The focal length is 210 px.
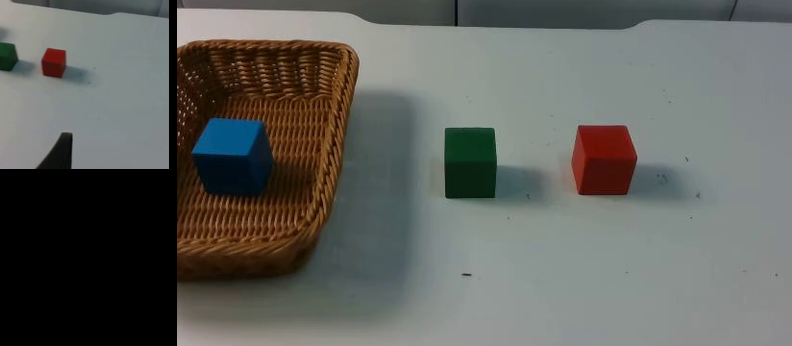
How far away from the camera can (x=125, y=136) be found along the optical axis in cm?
43.3

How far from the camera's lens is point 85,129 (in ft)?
1.451

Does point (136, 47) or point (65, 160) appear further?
point (136, 47)

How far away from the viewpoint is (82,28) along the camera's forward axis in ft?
2.264

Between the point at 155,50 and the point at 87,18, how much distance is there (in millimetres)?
257

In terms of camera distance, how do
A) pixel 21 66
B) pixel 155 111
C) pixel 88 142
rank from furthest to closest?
1. pixel 21 66
2. pixel 155 111
3. pixel 88 142

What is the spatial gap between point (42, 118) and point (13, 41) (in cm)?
29.6

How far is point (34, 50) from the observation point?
24.17 inches

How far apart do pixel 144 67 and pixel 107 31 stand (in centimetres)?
18.4

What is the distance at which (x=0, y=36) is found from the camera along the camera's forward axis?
0.654 meters

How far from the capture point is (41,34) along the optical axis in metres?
0.663

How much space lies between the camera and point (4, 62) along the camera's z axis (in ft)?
1.748

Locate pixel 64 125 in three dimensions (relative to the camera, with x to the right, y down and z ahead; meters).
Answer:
(-0.042, 0.087, 0.446)

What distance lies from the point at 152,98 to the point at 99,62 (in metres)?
0.171

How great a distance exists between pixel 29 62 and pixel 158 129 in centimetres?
36.1

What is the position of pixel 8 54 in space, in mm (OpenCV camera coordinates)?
(-184, -73, 526)

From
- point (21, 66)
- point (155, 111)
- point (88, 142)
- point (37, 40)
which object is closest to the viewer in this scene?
point (88, 142)

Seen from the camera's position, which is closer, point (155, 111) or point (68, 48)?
point (155, 111)

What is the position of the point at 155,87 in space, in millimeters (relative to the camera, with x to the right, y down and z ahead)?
(173, 7, 525)

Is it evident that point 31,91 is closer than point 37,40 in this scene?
Yes

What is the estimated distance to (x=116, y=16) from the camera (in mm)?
746

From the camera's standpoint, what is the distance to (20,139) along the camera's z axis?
1.386 ft

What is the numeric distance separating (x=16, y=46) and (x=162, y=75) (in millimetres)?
409
